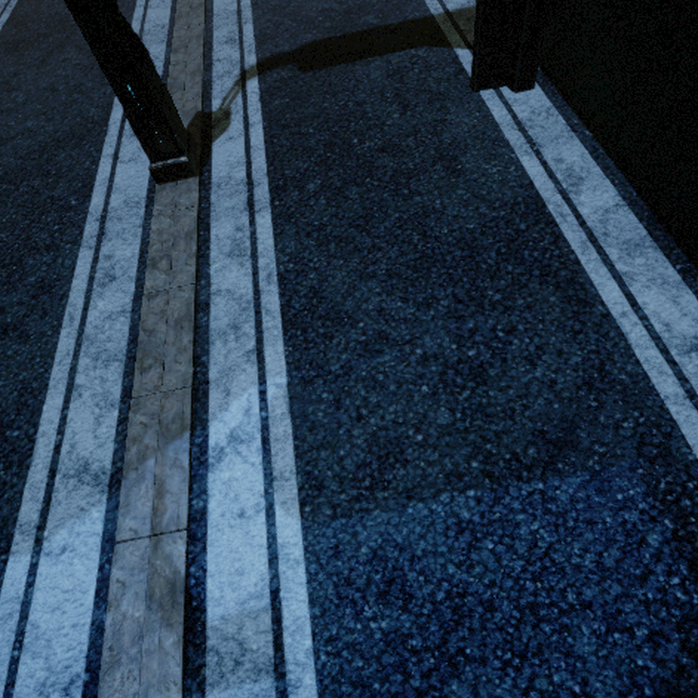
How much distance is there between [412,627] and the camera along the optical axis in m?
2.88

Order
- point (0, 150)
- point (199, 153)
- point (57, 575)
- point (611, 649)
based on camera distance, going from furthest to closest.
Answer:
point (0, 150) > point (199, 153) > point (57, 575) > point (611, 649)

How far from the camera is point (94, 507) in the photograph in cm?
367

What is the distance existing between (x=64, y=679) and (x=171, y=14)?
1046 cm

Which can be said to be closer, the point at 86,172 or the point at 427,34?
the point at 86,172

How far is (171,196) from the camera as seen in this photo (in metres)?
5.80

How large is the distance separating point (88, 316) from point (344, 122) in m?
3.90

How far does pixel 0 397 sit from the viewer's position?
441cm

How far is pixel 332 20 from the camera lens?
798cm

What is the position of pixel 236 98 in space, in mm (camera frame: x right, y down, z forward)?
(-1599, -3546, 6968)

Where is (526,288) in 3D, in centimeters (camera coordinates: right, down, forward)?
(160, -54, 430)

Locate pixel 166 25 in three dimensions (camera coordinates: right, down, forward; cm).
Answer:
(-327, -577, 886)

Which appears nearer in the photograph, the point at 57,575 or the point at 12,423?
the point at 57,575

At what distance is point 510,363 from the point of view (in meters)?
3.87

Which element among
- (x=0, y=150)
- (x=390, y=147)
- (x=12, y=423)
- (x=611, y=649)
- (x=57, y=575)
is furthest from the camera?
(x=0, y=150)

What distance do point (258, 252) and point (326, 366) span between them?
1683 mm

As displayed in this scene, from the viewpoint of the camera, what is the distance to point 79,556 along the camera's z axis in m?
3.45

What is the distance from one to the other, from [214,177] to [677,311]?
5180mm

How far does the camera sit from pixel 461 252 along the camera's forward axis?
15.3ft

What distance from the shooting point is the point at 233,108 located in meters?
6.81

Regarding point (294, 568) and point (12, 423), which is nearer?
point (294, 568)

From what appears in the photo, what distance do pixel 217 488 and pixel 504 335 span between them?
8.73ft

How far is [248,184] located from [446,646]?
5.11 meters
